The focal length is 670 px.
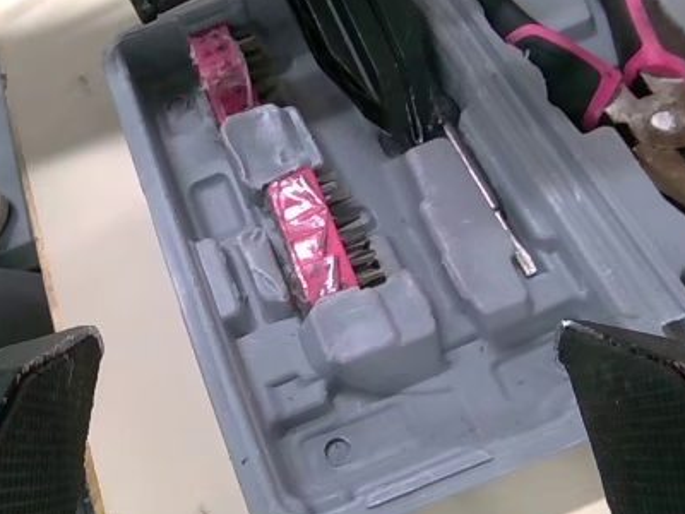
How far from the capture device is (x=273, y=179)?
22.3 cm

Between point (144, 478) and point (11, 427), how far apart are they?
0.142 m

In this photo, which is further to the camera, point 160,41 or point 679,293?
point 160,41

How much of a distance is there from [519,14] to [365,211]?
0.305 ft

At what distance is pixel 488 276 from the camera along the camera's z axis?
0.201 m

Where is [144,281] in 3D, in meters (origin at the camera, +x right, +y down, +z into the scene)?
(-0.069, 0.009, 0.228)

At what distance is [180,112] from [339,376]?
124mm

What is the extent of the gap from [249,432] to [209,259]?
5.9 centimetres

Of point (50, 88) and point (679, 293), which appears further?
point (50, 88)

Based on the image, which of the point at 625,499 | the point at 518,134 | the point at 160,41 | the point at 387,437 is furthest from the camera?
the point at 160,41

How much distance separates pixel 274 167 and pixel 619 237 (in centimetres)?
10.8

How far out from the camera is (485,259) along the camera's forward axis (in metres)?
0.204

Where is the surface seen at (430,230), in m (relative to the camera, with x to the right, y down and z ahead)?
(0.027, -0.008, 0.212)

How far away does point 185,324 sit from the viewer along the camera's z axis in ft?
0.660

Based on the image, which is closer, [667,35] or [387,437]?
[387,437]

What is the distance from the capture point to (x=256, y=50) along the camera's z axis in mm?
259

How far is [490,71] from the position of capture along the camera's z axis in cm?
23.5

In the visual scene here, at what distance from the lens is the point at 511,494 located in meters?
0.182

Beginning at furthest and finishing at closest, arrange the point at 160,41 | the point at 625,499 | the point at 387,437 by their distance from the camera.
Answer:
1. the point at 160,41
2. the point at 387,437
3. the point at 625,499

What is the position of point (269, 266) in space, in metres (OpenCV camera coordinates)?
(-0.023, 0.003, 0.209)

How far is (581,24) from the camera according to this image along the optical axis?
24.7 cm

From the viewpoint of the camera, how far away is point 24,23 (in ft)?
0.978

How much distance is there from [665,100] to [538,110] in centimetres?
3.8
